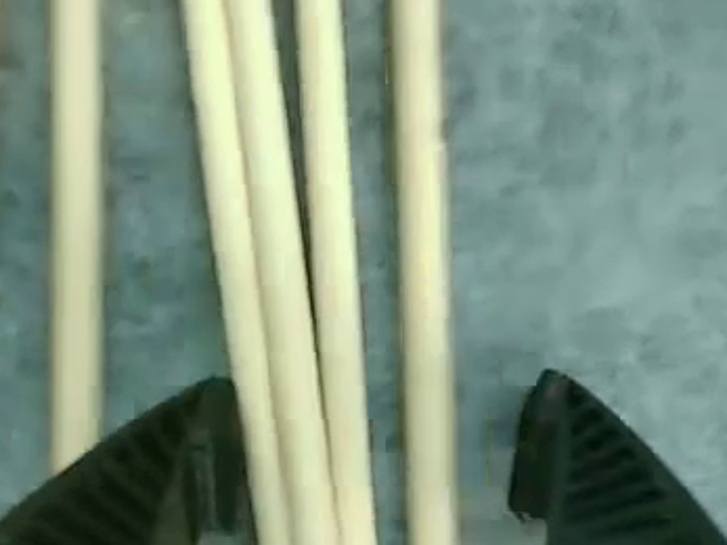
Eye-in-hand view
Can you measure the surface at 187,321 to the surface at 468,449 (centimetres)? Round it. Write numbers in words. four centimetres
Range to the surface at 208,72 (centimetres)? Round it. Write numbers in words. eleven centimetres
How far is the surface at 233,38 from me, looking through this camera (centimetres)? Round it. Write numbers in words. eleven centimetres
